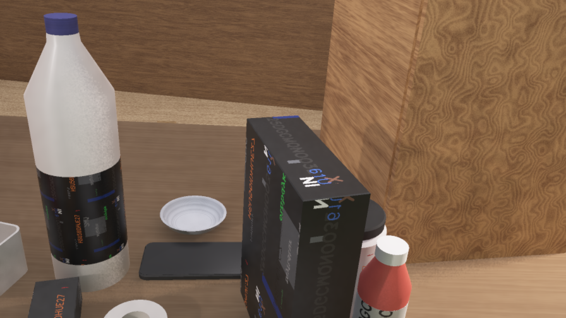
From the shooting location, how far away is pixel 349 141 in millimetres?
751

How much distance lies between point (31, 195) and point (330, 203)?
22.73 inches

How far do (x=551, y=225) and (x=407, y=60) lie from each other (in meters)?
0.341

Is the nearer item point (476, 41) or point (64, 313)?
point (64, 313)

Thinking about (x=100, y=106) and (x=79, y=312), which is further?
(x=79, y=312)

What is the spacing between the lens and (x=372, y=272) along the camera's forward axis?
466 millimetres

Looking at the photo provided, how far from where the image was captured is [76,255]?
1.824 feet

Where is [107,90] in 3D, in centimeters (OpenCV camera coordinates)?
(-18.2, -7.1, 51.1)

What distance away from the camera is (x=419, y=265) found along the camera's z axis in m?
0.668

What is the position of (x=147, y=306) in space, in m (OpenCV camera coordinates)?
(-0.149, 0.163, 0.540)

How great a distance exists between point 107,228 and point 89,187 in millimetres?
60

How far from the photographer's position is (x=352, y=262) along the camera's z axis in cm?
40.6

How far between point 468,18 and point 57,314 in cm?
52.8

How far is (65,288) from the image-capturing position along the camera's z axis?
1.758 ft

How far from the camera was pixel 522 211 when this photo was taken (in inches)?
26.24

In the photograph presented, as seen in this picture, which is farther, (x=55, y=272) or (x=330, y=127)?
(x=330, y=127)

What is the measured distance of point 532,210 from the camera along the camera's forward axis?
2.195 feet
